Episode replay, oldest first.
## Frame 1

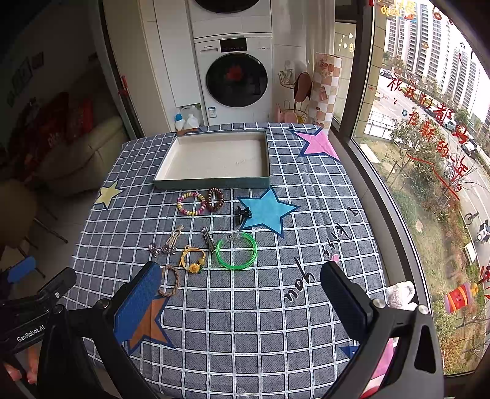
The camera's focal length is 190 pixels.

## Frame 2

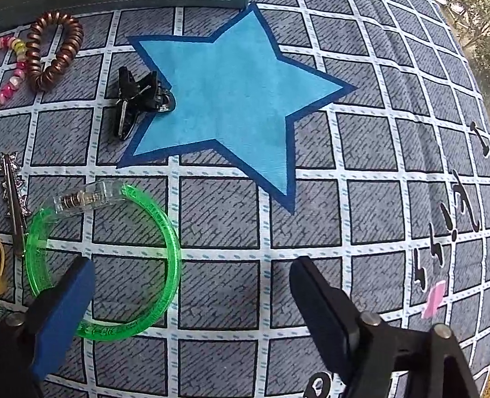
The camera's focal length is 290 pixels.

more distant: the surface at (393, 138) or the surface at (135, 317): the surface at (393, 138)
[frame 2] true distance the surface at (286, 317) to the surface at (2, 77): 0.230 meters
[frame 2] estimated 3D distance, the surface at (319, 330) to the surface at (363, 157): 0.099 meters
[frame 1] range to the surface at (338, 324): 0.251 meters
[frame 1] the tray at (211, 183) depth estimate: 0.436 meters
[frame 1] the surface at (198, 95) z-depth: 1.379 meters
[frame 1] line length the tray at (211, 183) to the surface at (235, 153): 0.141 meters
